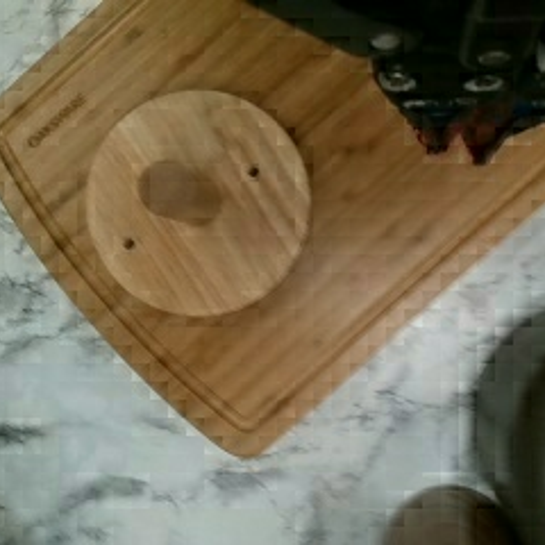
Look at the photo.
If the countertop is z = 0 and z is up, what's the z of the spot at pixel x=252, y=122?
1.8 inches
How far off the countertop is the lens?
18.7 inches
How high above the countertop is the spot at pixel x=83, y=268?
0.8 inches
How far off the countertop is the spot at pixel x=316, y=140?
0.8 inches
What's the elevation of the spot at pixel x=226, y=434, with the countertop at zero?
0.6 inches
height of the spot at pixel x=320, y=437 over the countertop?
0.0 inches
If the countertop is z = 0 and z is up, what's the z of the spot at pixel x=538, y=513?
5.3 inches
